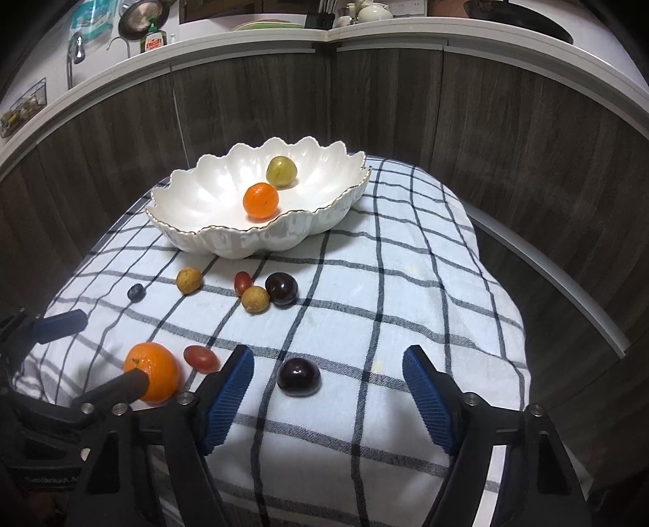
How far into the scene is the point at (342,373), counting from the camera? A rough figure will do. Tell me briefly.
About 16 centimeters.

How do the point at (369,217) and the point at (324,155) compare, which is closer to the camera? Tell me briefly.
I'd say the point at (369,217).

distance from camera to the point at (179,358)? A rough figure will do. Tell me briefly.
About 17 centimeters from the camera.

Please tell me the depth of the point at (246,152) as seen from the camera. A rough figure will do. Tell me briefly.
The point at (246,152) sits about 37 centimeters away.

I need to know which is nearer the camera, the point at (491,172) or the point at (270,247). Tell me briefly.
I'd say the point at (270,247).

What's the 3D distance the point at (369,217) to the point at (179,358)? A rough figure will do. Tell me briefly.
I'd say 26 centimeters.

